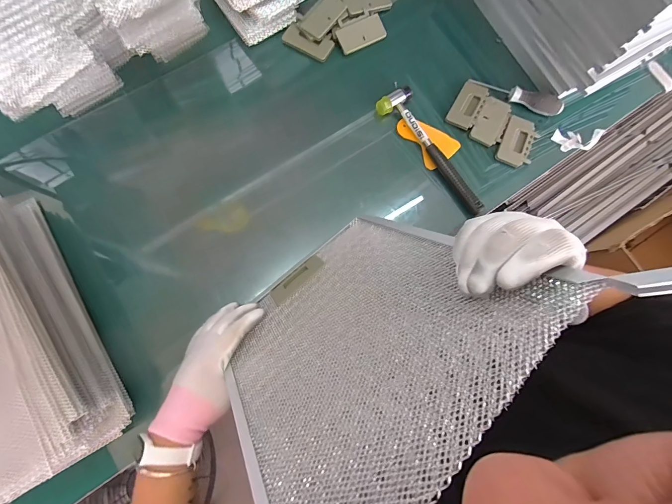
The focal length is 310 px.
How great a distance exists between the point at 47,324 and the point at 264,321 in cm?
26.0

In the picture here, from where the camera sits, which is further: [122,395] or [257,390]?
[122,395]

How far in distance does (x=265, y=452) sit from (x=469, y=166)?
753 mm

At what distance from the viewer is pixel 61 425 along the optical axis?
13.16 inches

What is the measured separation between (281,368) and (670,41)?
74.3 cm

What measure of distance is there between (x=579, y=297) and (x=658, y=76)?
2.165 ft

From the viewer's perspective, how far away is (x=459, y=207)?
0.514 metres

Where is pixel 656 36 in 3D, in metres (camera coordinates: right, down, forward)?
(0.479, -0.322, 0.469)

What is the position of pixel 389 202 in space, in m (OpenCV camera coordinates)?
(0.185, -0.173, 1.089)

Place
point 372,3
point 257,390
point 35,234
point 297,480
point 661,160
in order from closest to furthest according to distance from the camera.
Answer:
point 297,480
point 257,390
point 35,234
point 372,3
point 661,160

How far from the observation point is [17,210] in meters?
0.436

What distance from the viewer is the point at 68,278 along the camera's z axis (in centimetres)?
44.8

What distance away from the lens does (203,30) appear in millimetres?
545

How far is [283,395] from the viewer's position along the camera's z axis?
30.4 centimetres

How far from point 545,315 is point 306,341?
225 millimetres

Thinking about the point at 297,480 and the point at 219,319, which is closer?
the point at 297,480

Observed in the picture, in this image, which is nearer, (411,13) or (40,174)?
(411,13)

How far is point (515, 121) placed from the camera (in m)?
0.527

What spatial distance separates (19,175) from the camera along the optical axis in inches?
32.04

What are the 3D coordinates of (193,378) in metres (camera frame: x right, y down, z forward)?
(-0.164, 0.145, 0.360)

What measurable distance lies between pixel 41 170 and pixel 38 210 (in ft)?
1.748

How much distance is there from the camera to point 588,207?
713 millimetres

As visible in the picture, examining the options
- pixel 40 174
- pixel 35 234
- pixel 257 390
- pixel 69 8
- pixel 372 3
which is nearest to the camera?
pixel 257 390
